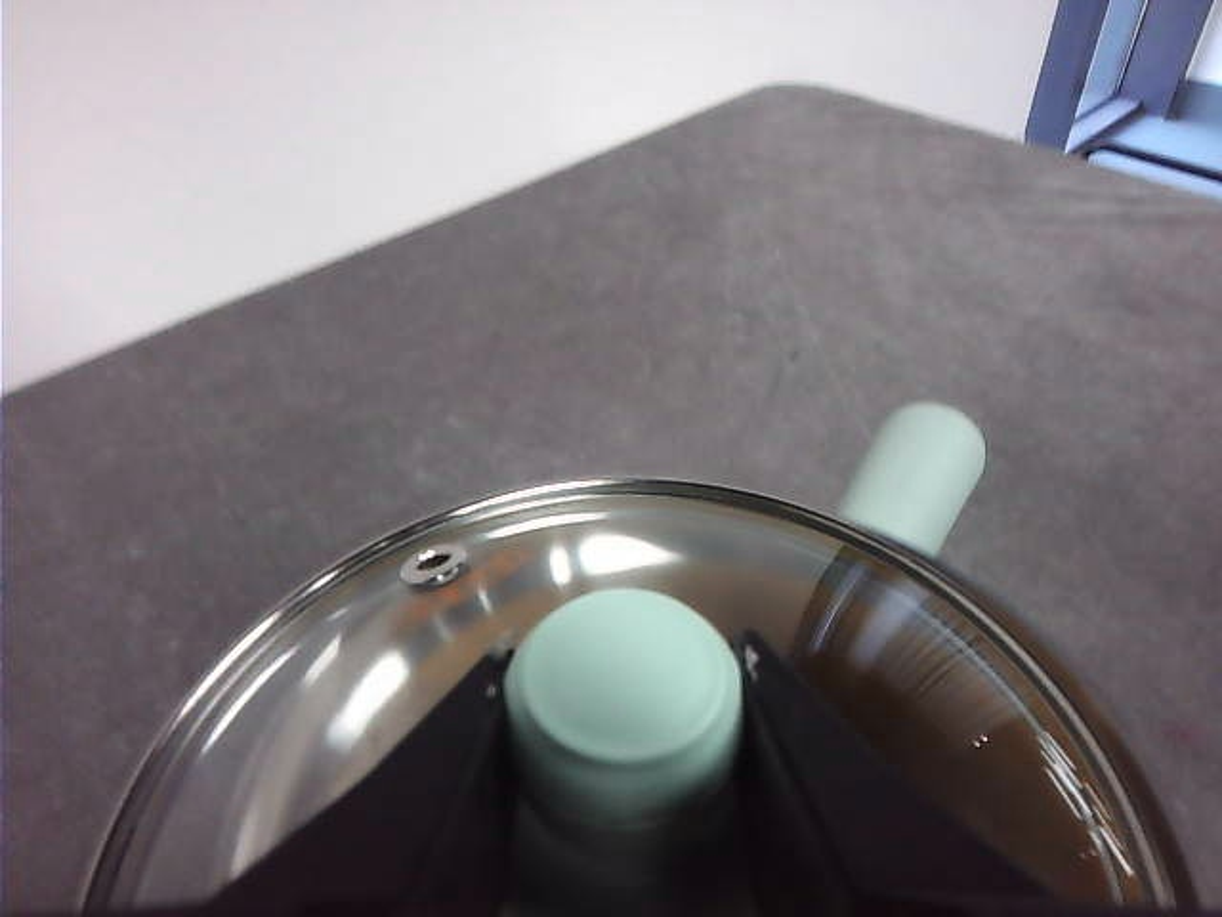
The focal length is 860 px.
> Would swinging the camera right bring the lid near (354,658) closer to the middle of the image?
no
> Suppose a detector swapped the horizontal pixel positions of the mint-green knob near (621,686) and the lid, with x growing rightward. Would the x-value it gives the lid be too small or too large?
too large
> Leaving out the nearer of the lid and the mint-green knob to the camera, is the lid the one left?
yes
